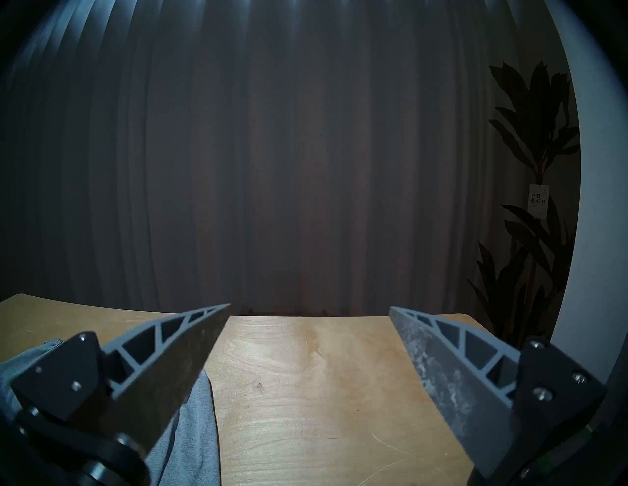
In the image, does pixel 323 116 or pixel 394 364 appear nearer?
pixel 394 364

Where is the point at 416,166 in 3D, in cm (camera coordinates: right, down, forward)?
(45.9, -32.2, 100.2)

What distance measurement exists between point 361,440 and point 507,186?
51.33 inches

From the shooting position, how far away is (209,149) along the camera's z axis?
3.346 feet

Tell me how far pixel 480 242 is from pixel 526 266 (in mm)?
243

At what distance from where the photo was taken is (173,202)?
1052 mm

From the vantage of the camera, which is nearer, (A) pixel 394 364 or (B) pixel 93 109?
(A) pixel 394 364

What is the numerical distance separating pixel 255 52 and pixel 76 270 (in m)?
1.430

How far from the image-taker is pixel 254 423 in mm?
242

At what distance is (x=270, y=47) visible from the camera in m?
0.947

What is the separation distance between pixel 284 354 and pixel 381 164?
88.8cm

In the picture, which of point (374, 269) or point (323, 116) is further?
point (374, 269)

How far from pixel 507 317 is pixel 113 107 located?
2.014m

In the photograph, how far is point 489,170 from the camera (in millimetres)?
1008

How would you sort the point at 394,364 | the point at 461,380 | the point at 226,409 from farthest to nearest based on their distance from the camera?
1. the point at 394,364
2. the point at 226,409
3. the point at 461,380

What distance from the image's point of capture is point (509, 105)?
951 mm

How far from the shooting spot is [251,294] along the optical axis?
3.751 feet

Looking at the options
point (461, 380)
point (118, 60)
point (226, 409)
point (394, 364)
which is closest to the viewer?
point (461, 380)

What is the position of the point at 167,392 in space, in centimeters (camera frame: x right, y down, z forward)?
(-4.3, 4.6, 6.4)

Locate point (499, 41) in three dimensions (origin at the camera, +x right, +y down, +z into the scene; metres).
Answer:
(0.967, -1.021, 0.899)

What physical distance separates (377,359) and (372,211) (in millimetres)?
780

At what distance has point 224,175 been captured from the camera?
1.042 metres

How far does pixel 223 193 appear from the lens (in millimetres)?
1055
